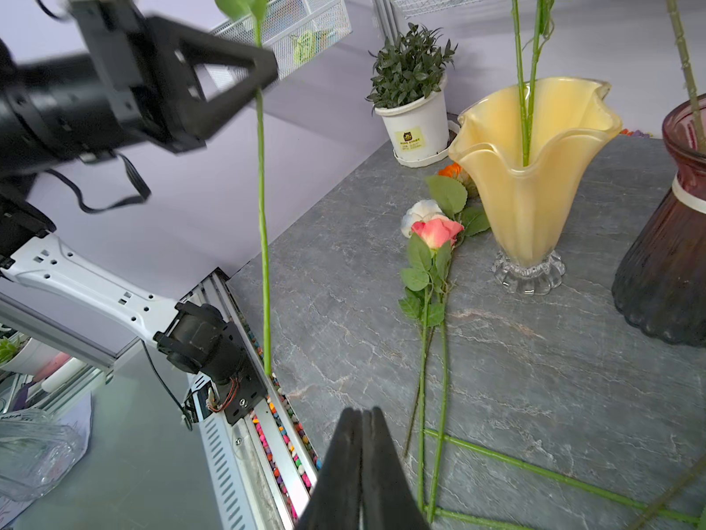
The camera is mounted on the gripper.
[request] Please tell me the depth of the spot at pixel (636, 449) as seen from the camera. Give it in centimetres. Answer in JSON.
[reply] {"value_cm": 27.9}
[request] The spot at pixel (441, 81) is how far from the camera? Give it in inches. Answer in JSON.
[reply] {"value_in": 23.6}
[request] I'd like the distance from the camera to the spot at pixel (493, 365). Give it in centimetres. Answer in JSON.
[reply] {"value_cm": 37.4}
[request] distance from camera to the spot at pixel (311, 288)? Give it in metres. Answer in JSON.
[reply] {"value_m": 0.590}
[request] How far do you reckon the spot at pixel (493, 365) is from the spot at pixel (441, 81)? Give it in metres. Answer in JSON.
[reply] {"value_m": 0.521}
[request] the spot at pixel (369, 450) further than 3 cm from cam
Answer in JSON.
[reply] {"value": true}
